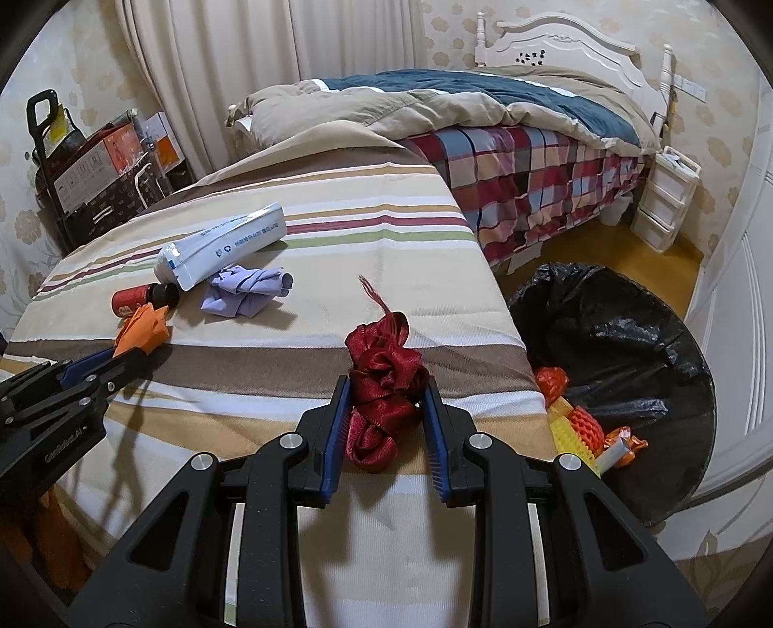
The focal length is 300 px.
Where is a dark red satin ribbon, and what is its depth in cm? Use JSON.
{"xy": [387, 376], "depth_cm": 11.1}
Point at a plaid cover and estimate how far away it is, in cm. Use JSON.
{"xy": [522, 186], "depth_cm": 61.7}
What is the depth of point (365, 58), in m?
1.57
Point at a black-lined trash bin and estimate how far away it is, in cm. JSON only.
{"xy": [634, 365], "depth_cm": 25.5}
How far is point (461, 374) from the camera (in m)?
0.14
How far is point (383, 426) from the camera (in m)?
0.10
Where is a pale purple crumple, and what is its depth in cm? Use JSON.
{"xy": [237, 291], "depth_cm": 16.5}
